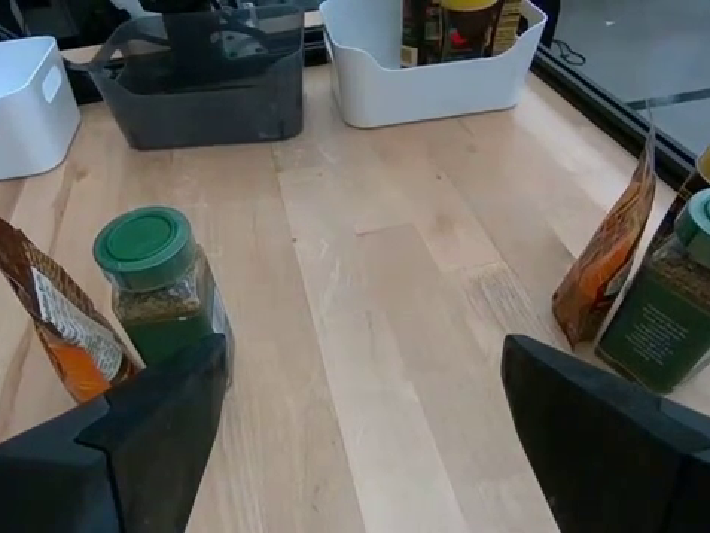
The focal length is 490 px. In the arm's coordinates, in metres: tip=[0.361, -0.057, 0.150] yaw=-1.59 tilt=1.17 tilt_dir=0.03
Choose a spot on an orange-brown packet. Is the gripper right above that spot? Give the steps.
Orange-brown packet: pixel (61, 316)
Where the gripper would land: below the image
Gap right in the image ≈ -0.131 m
Gap up in the image ≈ 0.073 m
Image right, in the arm's axes = (cos(yaw), sin(yaw)) = (cos(-1.59), sin(-1.59)) = (-0.019, -1.000)
Image up, in the arm's axes = (-sin(yaw), cos(yaw)) = (1.000, -0.019)
Move = gap right * image right + gap up * image up = -0.131 * (-0.019, -1.000) + 0.073 * (1.000, -0.019) = (0.075, 0.130) m
New position = tip + move = (0.361, -0.057) + (0.075, 0.130) = (0.436, 0.073) m
Distance to move = sqrt(0.075^2 + 0.130^2) = 0.150 m
Lined up (within 0.02 m)? 0.150 >= 0.02, so no
